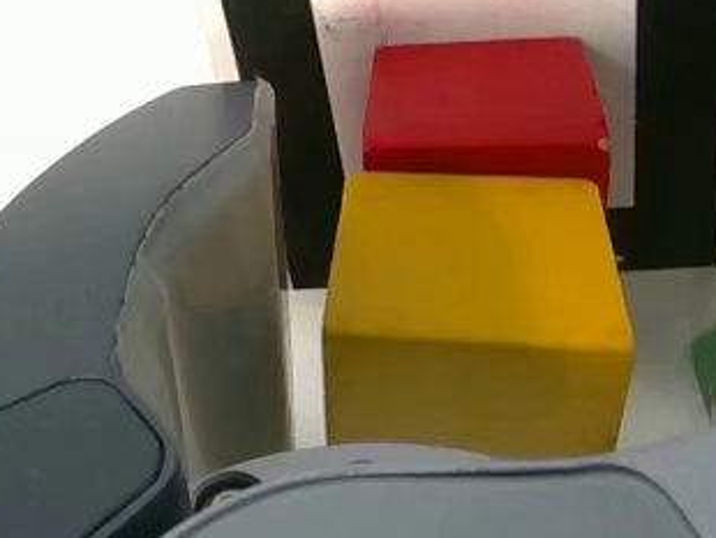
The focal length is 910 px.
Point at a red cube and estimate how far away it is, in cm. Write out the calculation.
Pixel: (488, 109)
Opposite edges: (370, 88), (608, 125)
Size in the image = √((608 - 370)² + (125 - 88)²) = 241 px
Real size ≈ 4.2 cm
Distance from the camera = focal length · real size / size in the image = 910 · 4.2 / 241 = 15.9 cm
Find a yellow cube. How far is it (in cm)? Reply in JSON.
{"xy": [481, 315], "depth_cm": 12.1}
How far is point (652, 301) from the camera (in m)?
0.21
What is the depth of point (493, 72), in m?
0.17
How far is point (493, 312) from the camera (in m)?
0.12
